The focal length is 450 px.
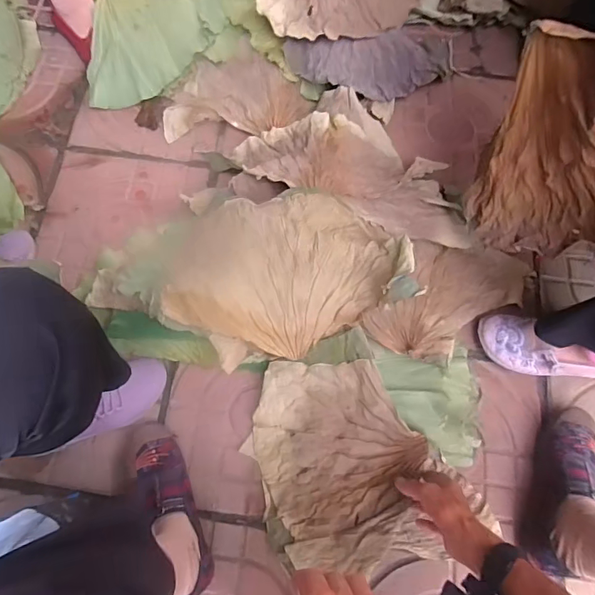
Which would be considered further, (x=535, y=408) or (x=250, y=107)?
(x=250, y=107)

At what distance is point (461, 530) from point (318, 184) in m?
0.520

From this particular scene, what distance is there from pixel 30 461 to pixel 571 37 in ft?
2.959

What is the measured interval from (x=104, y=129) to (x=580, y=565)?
1.045 metres

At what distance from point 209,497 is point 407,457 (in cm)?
30.5

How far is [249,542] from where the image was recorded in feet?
2.168

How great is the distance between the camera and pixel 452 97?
3.178ft

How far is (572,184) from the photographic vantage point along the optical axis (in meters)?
0.576

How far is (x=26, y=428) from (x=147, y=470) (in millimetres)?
356

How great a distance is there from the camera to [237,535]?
0.663 m

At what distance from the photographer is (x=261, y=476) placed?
68.3 centimetres

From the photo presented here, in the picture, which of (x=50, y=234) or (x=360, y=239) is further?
(x=50, y=234)

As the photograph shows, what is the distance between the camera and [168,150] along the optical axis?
2.870 ft

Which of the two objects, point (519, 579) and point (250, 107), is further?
point (250, 107)

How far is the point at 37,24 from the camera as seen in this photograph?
93.6 cm

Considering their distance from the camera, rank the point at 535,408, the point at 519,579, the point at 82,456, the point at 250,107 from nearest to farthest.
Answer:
the point at 519,579, the point at 82,456, the point at 535,408, the point at 250,107

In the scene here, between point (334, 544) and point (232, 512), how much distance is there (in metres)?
0.156

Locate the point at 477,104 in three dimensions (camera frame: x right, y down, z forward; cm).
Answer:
(36.2, -39.3, 96.1)

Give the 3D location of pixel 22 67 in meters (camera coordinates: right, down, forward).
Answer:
(-0.574, -0.477, 0.892)

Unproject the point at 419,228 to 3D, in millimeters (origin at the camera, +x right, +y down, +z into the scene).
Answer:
(204, -117, 792)

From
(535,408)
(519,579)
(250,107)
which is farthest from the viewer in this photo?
(250,107)

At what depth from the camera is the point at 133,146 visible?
873 millimetres

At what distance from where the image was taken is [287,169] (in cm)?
76.5
